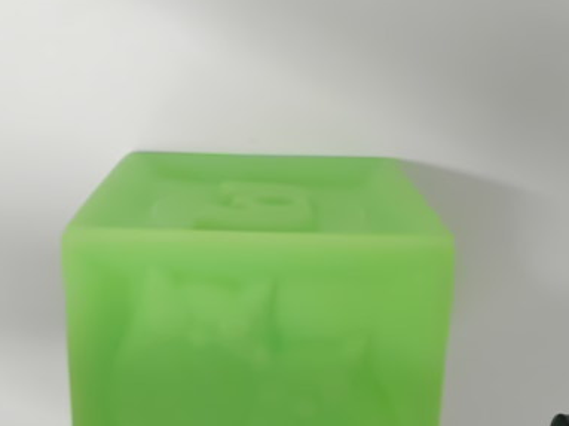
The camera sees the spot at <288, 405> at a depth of 111 mm.
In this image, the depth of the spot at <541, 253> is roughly 159 mm.
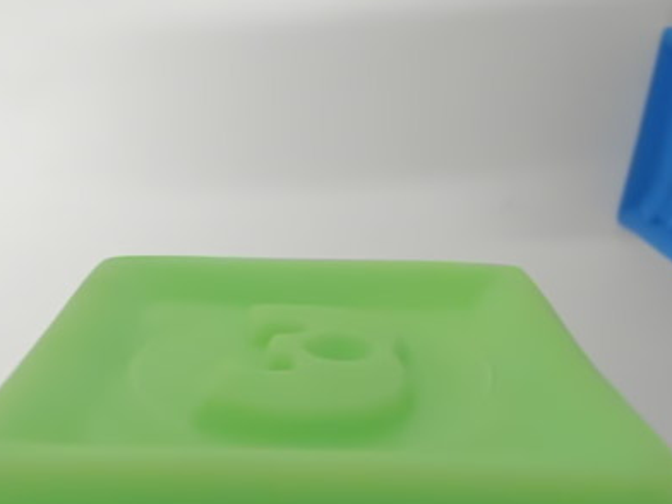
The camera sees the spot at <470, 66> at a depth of 240 mm.
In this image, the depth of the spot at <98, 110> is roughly 241 mm.
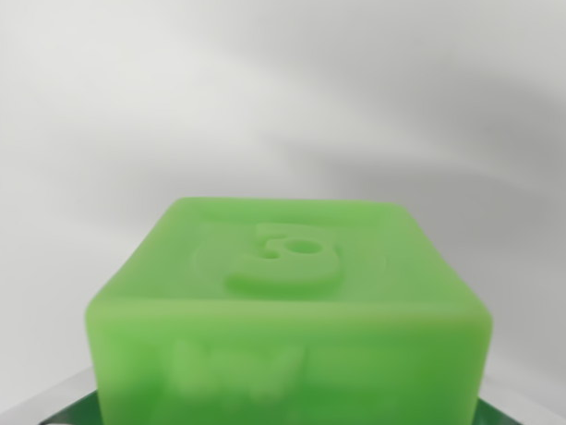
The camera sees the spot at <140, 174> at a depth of 207 mm.
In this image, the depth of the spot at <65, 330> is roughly 229 mm.
